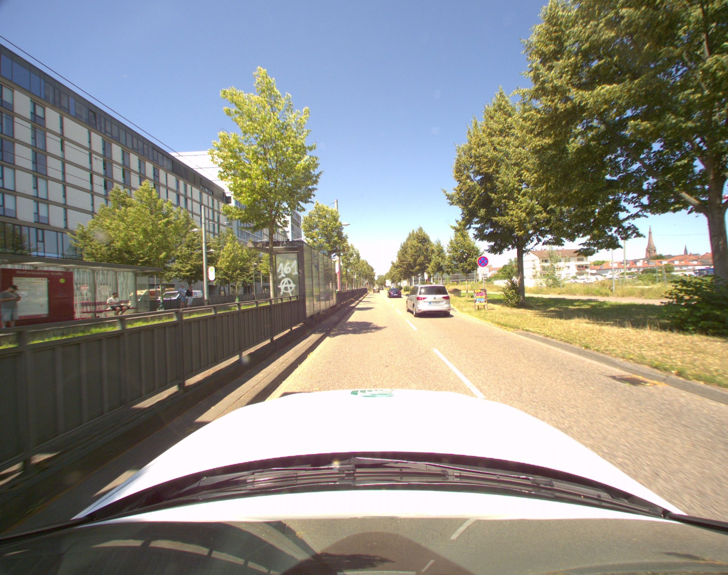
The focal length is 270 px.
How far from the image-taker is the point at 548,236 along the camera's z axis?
14.1m

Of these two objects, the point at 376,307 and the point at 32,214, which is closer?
the point at 376,307

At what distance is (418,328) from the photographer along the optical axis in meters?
10.1

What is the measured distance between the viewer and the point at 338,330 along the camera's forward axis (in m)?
10.0

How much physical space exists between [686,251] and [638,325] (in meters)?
2.53

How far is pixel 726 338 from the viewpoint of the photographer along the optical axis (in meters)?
6.55

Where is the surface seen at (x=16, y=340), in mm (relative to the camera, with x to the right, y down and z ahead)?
(-11463, 1760, 8847)

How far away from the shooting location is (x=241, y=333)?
4.80 m

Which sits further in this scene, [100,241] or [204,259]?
[204,259]

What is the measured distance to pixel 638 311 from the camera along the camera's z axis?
8821 millimetres

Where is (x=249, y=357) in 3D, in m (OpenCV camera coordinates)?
(-2.11, 1.25, 4.80)

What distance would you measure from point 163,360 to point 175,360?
0.21 meters

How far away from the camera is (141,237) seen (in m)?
17.9

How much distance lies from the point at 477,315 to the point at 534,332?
4.68 m

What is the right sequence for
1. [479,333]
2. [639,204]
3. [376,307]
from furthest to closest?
[376,307] → [639,204] → [479,333]

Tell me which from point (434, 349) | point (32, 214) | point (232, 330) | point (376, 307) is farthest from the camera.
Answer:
point (32, 214)

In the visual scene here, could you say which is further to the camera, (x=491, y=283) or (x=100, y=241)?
(x=491, y=283)

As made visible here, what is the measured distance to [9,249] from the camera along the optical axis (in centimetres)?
2926

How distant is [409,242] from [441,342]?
139 feet

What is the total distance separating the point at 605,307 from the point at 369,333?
13.4m

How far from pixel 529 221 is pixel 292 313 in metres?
12.5

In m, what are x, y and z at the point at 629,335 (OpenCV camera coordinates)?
(6.69, 1.26, 6.99)

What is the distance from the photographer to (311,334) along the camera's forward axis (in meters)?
8.33
